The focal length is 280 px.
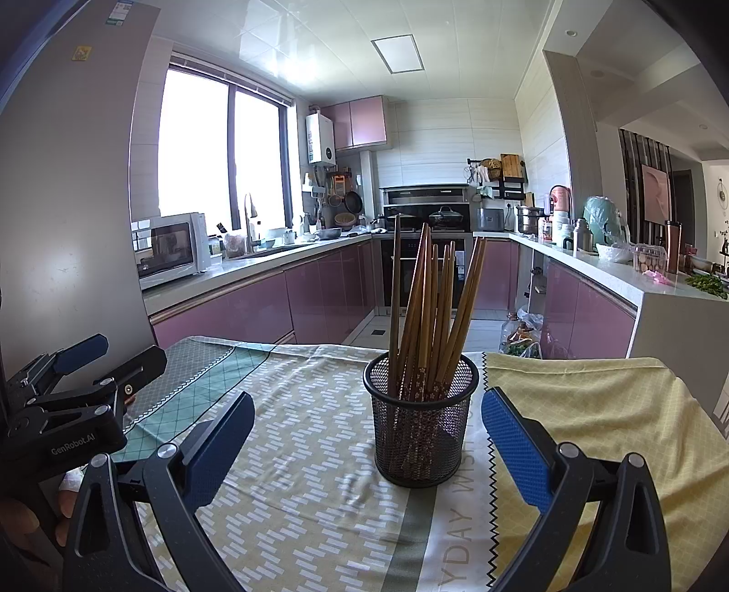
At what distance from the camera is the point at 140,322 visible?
0.52 meters

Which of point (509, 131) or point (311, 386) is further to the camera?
point (509, 131)

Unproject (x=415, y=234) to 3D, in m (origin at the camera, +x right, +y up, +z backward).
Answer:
(0.432, 0.705, -2.353)

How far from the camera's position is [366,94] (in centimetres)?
219.0

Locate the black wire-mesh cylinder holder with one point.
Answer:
(422, 426)

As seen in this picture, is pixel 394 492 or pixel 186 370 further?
pixel 186 370

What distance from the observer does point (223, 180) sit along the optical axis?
1.60 meters

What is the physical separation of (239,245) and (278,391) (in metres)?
1.47

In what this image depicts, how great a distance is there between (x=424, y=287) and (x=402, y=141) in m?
2.96

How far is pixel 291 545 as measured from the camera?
15.3 centimetres

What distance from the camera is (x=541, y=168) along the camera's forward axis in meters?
1.77

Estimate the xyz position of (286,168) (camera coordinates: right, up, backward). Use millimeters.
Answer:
(-743, 1366, -2276)

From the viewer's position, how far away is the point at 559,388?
0.948 feet

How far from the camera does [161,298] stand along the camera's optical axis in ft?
2.17

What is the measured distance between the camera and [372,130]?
7.799 feet

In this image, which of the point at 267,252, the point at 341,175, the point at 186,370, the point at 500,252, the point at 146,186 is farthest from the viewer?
the point at 341,175

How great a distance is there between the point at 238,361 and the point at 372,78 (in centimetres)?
261.8

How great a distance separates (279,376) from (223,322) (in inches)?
25.48
